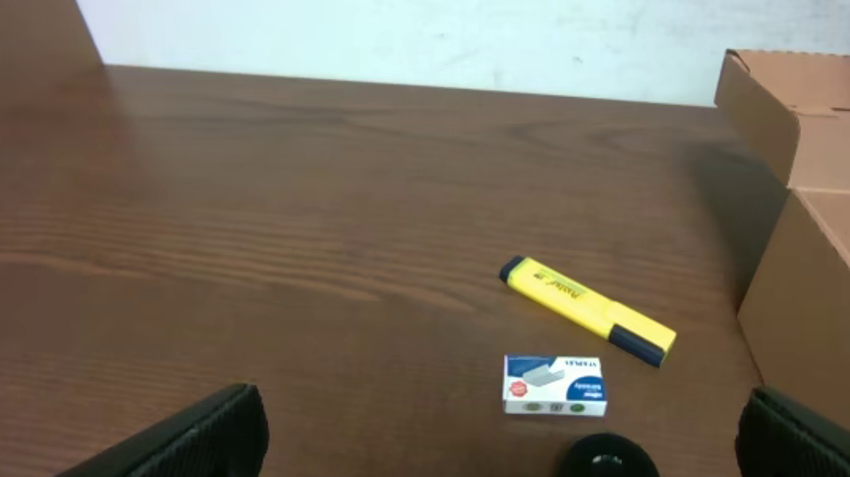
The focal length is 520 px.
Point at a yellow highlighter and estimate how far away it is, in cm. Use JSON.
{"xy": [616, 324], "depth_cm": 30.6}
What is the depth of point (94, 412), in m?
0.26
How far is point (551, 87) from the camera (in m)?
0.60
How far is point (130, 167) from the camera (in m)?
0.45
